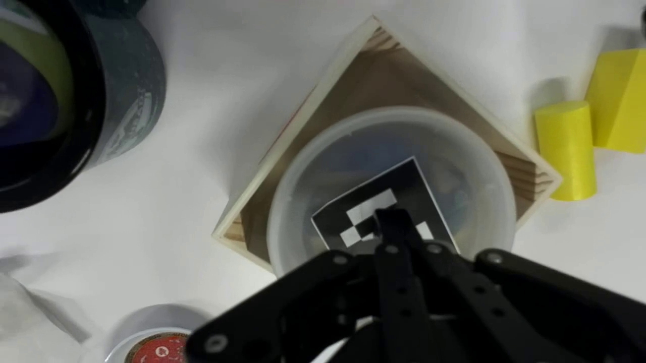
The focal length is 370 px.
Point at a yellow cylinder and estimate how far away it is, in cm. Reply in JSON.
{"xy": [566, 150], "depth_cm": 23.7}
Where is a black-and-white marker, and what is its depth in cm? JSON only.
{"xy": [370, 206], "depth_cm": 17.0}
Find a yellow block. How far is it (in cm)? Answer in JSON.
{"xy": [621, 101], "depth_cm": 22.5}
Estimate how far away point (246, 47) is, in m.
0.221
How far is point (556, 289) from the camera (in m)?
0.103
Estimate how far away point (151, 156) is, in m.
0.235
